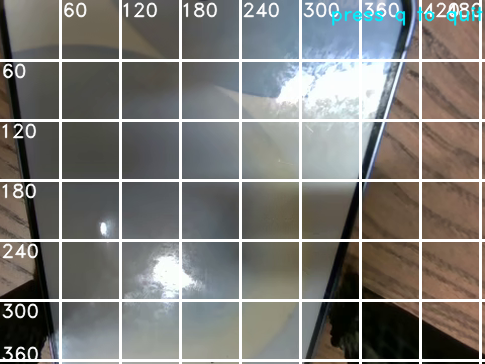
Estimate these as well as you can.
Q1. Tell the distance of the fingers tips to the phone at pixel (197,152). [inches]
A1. about 1.8 inches

